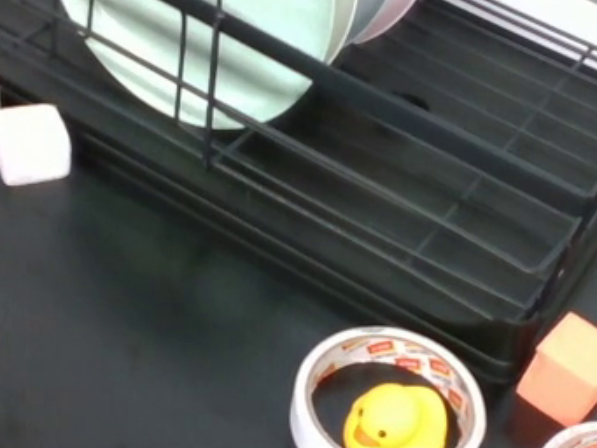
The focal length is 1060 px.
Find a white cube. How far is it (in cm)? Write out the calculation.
Position in the image: (32, 149)
Edges: (24, 107), (37, 183)
Size in pixels = sqrt((37 - 24)^2 + (183 - 107)^2) = 77 px
Real size ≈ 4.2 cm
Distance = focal length * real size / size in pixels = 1060 * 4.2 / 77 = 57.8 cm
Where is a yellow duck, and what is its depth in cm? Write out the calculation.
Position in the image: (398, 422)
Edges: (345, 427), (447, 427)
Size in pixels = 447 - 345 = 102 px
Real size ≈ 4.8 cm
Distance = focal length * real size / size in pixels = 1060 * 4.8 / 102 = 49.9 cm
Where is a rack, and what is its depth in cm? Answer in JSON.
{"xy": [487, 233], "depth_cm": 63.5}
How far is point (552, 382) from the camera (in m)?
0.539
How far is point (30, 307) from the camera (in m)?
0.528
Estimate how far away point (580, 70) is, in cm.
77.7
